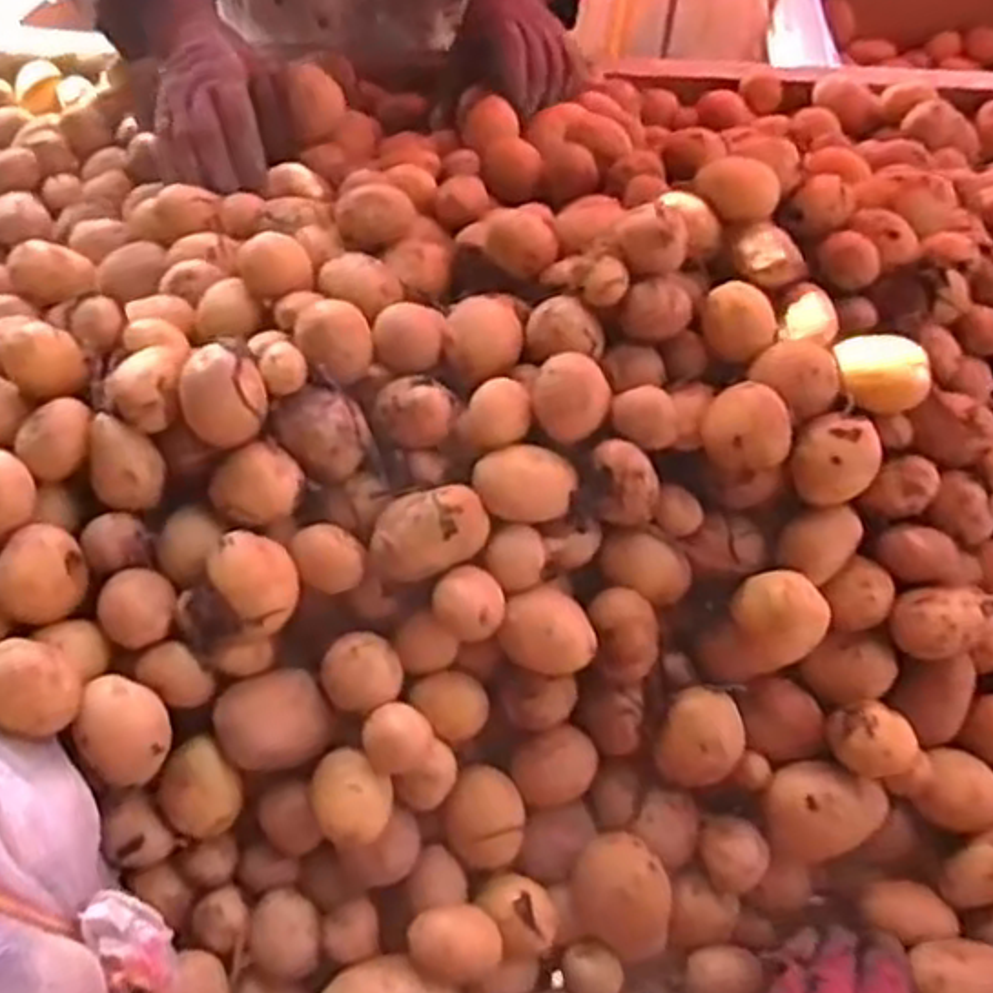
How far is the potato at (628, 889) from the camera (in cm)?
58.6
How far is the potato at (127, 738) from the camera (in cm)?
56.1
